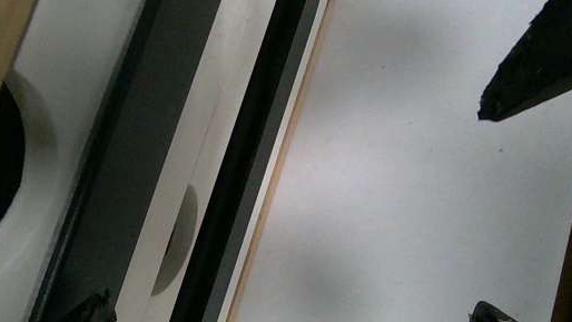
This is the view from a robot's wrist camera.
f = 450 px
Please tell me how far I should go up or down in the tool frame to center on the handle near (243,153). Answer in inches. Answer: up: 0.9
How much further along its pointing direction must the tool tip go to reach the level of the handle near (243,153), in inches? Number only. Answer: 1.2
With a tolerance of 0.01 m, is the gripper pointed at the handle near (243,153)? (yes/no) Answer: no
